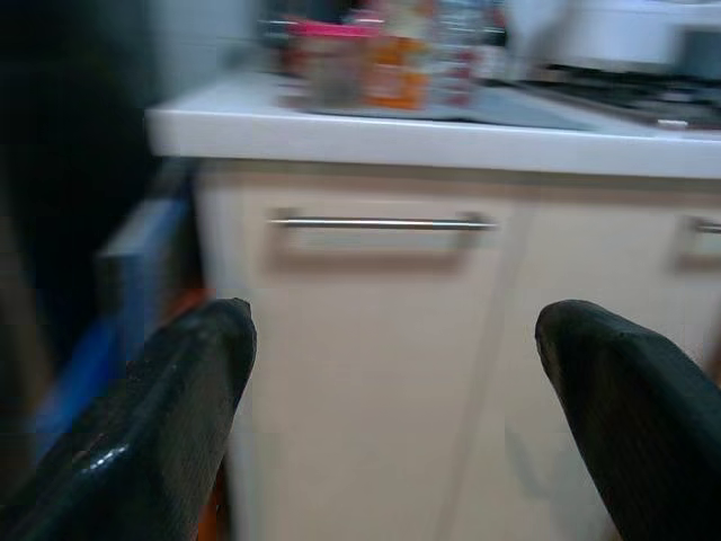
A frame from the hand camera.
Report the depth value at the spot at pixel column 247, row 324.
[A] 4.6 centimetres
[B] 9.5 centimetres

[B] 9.5 centimetres

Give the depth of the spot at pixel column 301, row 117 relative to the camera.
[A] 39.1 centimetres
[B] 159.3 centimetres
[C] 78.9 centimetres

[A] 39.1 centimetres

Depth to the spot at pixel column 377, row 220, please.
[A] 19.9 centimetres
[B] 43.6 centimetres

[B] 43.6 centimetres

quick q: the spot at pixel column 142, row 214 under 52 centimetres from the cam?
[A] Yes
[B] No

[A] Yes

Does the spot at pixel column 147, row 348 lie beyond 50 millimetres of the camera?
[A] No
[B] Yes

[B] Yes

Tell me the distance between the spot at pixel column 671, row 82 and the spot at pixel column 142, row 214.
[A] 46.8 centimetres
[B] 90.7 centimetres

[B] 90.7 centimetres

